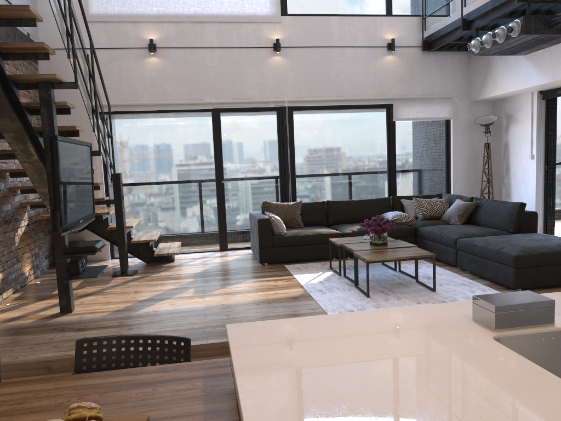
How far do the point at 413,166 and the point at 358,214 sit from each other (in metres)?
1.42

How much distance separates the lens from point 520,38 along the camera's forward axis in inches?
207

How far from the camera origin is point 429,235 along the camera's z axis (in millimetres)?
5863

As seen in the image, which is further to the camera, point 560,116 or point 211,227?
point 560,116

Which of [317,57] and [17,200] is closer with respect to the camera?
[17,200]

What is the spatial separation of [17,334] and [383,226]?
337 centimetres

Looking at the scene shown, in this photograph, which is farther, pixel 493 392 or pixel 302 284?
pixel 302 284

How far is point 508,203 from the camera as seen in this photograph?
18.3ft

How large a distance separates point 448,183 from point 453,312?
6.36 meters

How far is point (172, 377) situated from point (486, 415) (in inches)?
39.1

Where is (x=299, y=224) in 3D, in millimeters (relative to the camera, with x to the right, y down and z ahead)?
(252, 87, 6475)

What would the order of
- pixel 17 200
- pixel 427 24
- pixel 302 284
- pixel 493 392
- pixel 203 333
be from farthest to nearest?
pixel 427 24 → pixel 17 200 → pixel 302 284 → pixel 203 333 → pixel 493 392

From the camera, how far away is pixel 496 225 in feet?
18.5

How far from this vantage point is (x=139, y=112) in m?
6.72

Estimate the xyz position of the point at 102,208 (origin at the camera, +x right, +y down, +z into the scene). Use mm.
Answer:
(-2419, -135, 6609)

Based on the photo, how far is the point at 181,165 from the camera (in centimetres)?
690

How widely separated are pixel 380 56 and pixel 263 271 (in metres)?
3.76

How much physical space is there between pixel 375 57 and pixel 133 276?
460 centimetres

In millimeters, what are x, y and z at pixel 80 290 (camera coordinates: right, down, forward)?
(-2107, 762, 5126)

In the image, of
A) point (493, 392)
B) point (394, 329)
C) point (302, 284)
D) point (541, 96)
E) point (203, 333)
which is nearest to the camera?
point (493, 392)

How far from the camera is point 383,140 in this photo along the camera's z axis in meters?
7.39

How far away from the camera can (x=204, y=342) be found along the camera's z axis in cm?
344

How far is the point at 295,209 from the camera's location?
257 inches
